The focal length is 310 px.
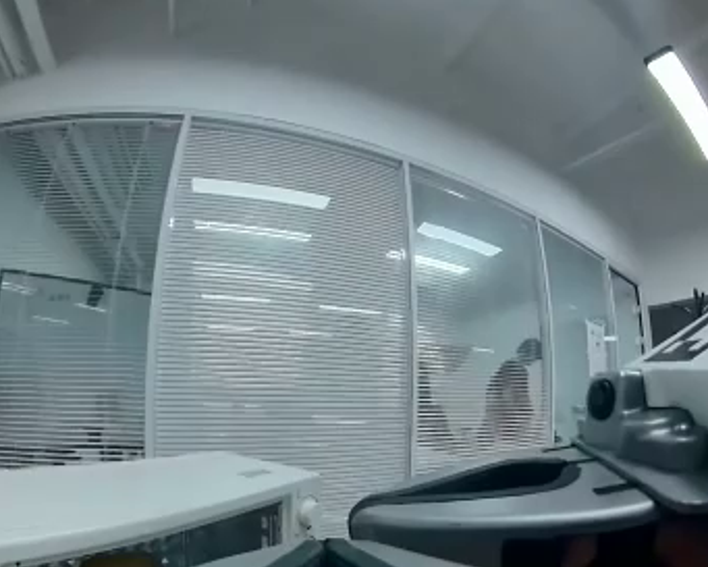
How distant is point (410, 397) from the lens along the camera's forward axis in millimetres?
1313

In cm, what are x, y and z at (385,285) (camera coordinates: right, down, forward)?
(14.1, 0.7, 144.3)

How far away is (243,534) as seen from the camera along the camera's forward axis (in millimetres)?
338

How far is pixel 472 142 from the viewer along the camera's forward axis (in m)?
2.105

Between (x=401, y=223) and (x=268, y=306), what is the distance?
793 mm

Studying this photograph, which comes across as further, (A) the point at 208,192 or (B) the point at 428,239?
(B) the point at 428,239

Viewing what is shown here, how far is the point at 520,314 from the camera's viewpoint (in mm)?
1809

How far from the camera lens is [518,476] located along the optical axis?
0.113 m

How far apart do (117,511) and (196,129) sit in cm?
155.3

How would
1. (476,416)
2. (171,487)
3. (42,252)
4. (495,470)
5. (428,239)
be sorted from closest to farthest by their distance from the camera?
(495,470), (171,487), (42,252), (476,416), (428,239)

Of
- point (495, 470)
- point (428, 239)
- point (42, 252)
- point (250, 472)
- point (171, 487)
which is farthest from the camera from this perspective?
point (428, 239)

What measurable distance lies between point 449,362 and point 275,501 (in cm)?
128.7

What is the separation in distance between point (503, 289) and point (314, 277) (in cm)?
114.3

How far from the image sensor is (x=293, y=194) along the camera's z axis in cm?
140.6

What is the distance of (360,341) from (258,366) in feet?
1.442

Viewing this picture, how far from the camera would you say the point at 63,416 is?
0.776 metres

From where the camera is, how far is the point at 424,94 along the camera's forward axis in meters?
2.062

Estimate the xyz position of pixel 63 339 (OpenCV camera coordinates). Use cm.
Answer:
(-106.8, 13.6, 86.9)

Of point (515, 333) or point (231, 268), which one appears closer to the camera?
point (231, 268)

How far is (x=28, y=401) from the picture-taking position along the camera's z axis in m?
0.736

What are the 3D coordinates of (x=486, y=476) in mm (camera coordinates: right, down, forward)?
(60, 79, 113)

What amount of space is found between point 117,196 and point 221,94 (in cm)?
72.6

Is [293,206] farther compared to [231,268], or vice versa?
[293,206]
